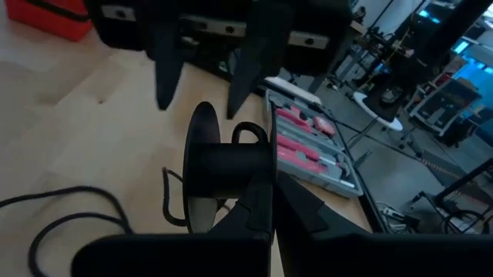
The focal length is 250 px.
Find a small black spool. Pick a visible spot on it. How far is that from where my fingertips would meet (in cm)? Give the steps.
Where the fingertips would meet: pixel (272, 182), depth ~ 10.9 cm
Small black spool: pixel (221, 165), depth ~ 11.6 cm
Forward = object depth - fingertip depth = 11.6 - 10.9 = 0.7 cm
Right of the fingertips ~ -2.3 cm
Down from the fingertips ~ -0.7 cm
Distance = sqrt(forward**2 + right**2 + down**2) = sqrt(0.7**2 + (-2.3)**2 + (-0.7)**2) = 2.5 cm
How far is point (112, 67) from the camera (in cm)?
41.1
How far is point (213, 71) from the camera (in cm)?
56.8
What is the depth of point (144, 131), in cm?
34.5
